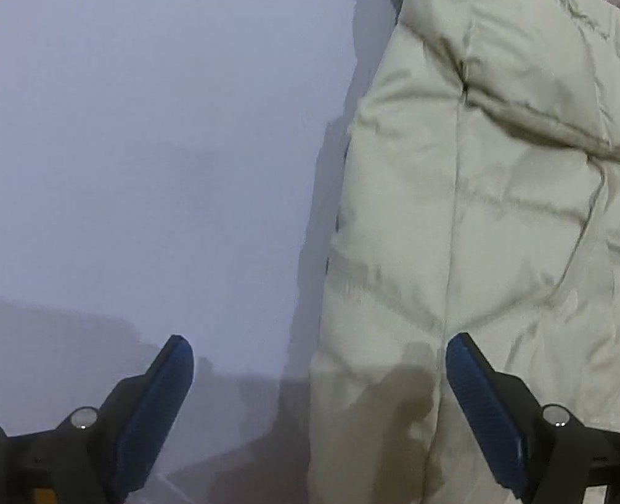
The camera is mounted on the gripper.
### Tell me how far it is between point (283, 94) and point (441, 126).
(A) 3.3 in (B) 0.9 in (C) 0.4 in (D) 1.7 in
(A)

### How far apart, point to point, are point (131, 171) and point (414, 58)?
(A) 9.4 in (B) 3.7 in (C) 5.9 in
(C)

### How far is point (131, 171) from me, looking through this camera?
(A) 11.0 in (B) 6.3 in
(B)

